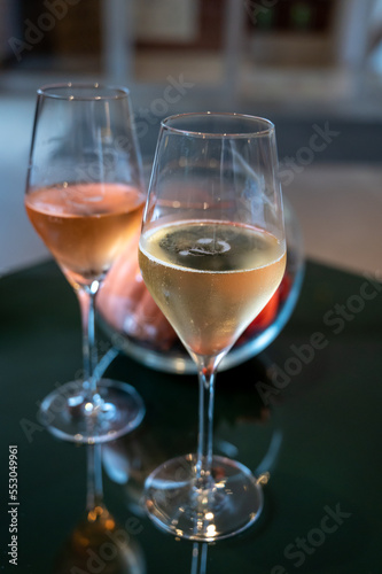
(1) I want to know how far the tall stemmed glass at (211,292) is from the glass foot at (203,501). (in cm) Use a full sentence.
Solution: The tall stemmed glass at (211,292) and the glass foot at (203,501) sit about 13.8 cm from each other.
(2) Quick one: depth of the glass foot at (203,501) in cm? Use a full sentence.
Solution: The distance between the lens and the glass foot at (203,501) is 60.6 cm.
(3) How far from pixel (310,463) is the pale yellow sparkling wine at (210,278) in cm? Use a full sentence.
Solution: As the crow flies, the pale yellow sparkling wine at (210,278) to pixel (310,463) is 15.1 cm.
